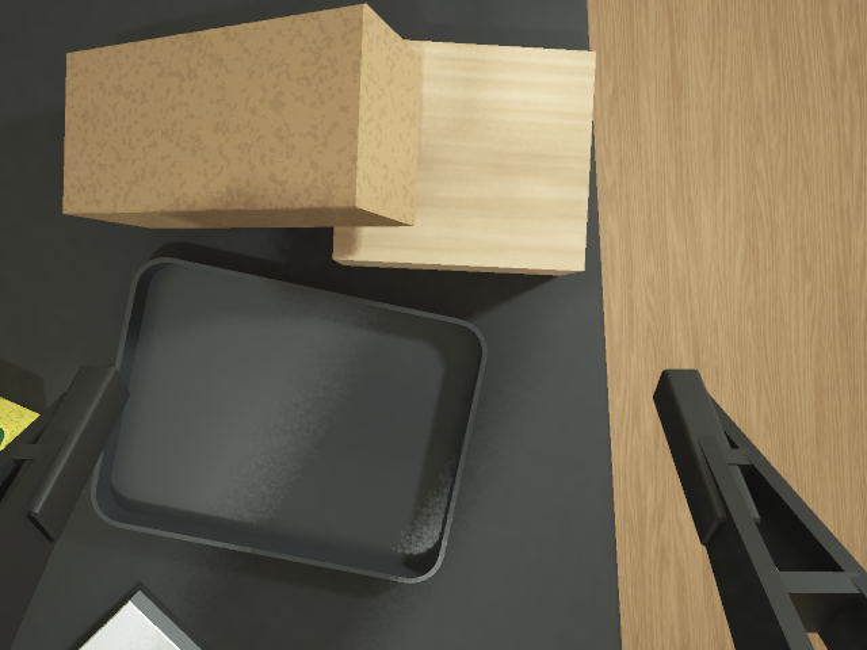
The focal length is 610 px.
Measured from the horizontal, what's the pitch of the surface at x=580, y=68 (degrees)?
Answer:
Roughly 0°.
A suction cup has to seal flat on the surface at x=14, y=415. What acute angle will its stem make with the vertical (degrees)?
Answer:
Roughly 90°.
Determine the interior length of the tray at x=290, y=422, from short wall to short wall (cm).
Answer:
Roughly 14.4 cm.
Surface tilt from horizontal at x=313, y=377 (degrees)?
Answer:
Roughly 0°.
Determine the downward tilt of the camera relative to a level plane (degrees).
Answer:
Roughly 87°.
